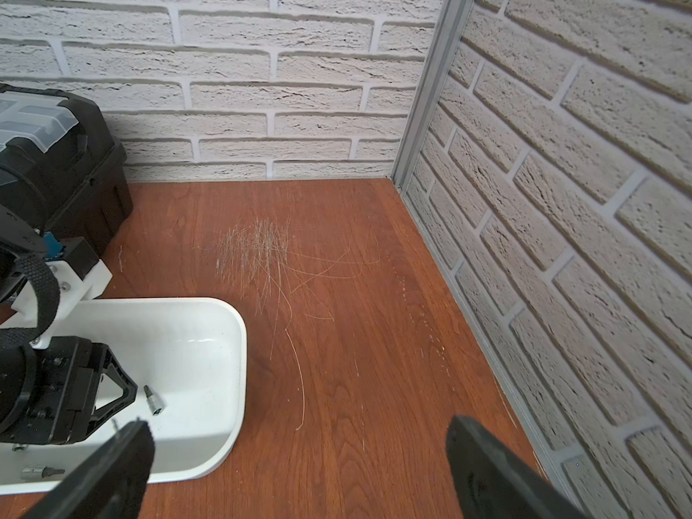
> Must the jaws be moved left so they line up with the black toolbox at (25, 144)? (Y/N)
Y
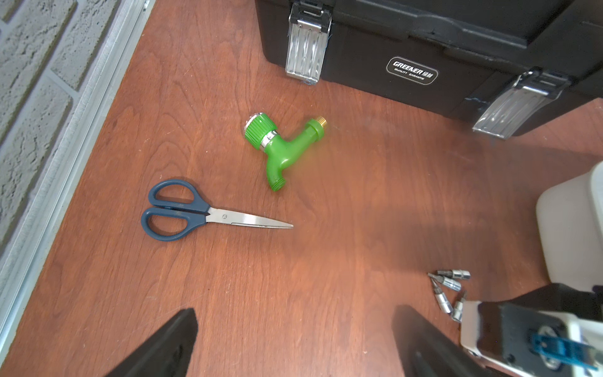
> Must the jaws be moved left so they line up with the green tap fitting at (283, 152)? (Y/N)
Y
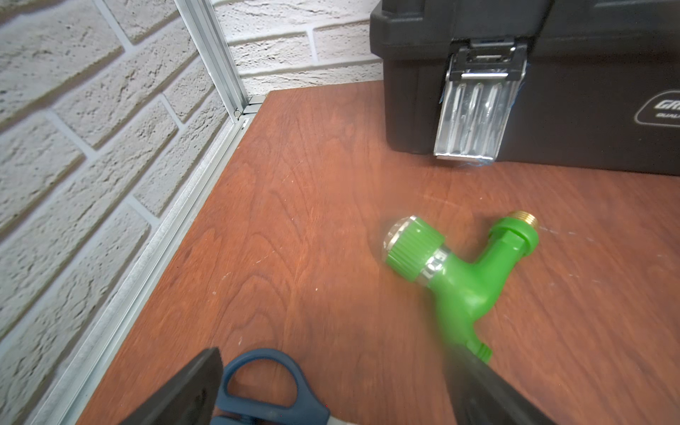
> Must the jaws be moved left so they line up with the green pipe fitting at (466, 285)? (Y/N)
N
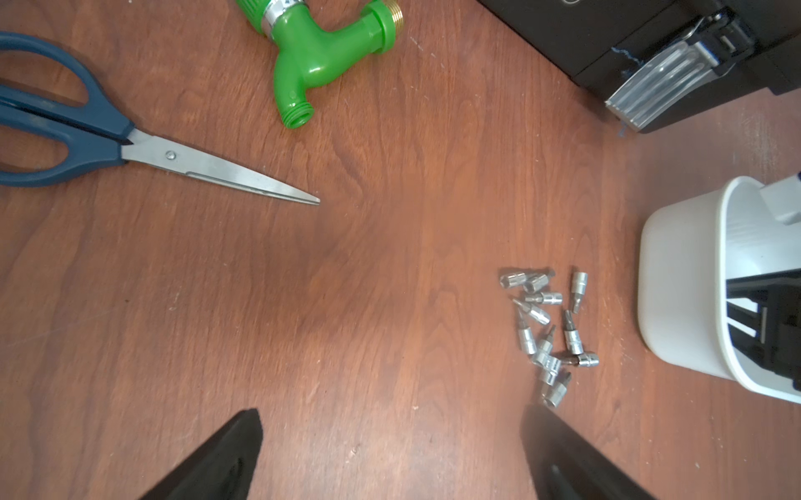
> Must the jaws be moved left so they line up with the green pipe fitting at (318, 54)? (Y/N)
Y
